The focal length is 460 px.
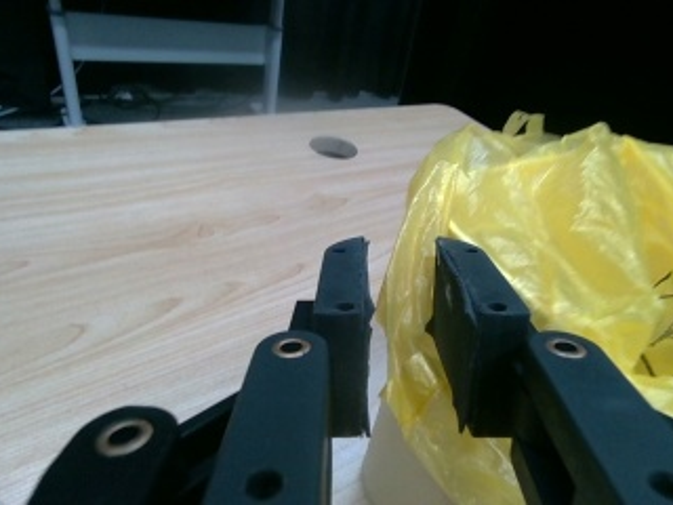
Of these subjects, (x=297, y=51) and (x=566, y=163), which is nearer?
(x=566, y=163)

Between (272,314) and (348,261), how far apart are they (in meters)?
0.187

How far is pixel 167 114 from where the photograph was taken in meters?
1.853

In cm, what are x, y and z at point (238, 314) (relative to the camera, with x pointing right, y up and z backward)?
(-5.7, -3.6, -27.0)

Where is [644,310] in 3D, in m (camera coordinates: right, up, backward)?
(0.100, -0.019, -0.143)

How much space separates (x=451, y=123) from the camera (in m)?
0.591

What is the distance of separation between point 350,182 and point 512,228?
28.2 centimetres

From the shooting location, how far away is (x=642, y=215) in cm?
17.6

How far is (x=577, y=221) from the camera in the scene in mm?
158

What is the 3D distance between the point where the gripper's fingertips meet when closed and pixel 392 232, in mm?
258

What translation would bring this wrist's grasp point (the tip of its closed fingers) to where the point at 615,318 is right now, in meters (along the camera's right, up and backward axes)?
(0.073, -0.013, -0.026)

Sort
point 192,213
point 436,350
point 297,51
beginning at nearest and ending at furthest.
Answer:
point 436,350 < point 192,213 < point 297,51

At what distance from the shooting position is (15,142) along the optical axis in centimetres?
37.1

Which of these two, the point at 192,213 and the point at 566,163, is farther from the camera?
the point at 192,213

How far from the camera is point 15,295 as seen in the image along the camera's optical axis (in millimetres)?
253

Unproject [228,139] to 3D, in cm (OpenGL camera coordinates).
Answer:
(-10.3, 10.8, -44.1)

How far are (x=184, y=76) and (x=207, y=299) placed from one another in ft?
6.467

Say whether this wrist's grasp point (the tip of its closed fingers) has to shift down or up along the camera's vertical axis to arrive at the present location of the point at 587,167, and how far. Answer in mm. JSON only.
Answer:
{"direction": "up", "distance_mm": 40}

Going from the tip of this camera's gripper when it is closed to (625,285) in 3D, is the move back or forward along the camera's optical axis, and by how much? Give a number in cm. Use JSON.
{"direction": "forward", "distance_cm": 3.6}

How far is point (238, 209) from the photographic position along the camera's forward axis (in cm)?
35.4

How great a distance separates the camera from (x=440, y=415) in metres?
0.108

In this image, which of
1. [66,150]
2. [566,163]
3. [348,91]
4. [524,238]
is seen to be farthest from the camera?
[348,91]

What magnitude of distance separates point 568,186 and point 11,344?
263 mm

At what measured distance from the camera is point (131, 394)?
0.721 ft

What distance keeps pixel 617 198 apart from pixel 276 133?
362 millimetres

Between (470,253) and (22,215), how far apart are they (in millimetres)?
313

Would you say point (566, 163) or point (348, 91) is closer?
point (566, 163)
